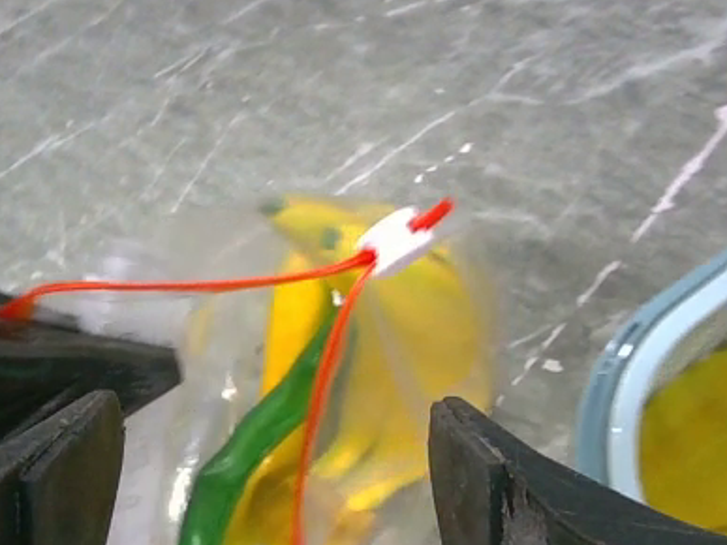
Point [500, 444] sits 11.2cm from the camera.
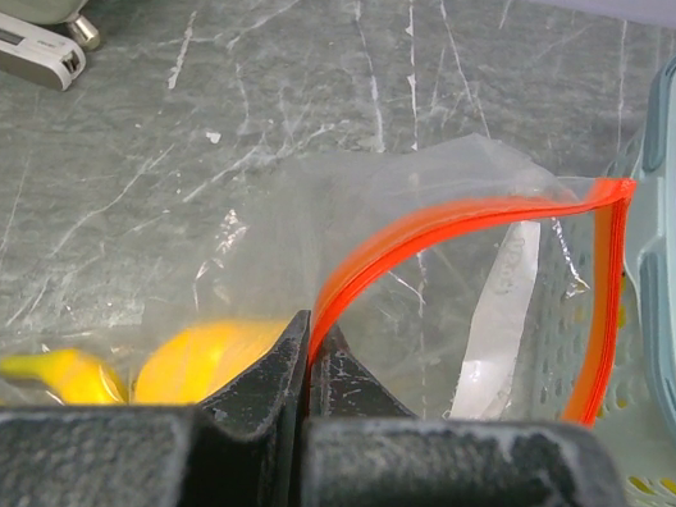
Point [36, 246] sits 36.0cm from the camera.
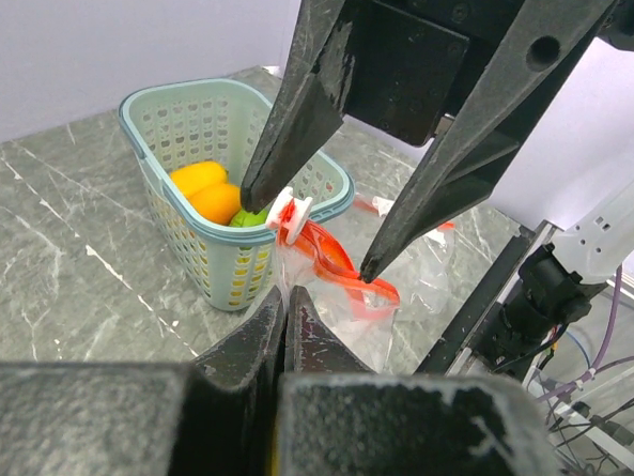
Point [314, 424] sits 3.0cm from the camera.
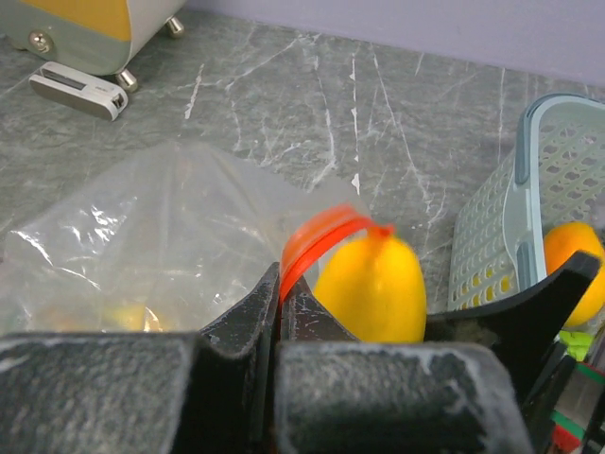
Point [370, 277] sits 16.9cm from the camera.
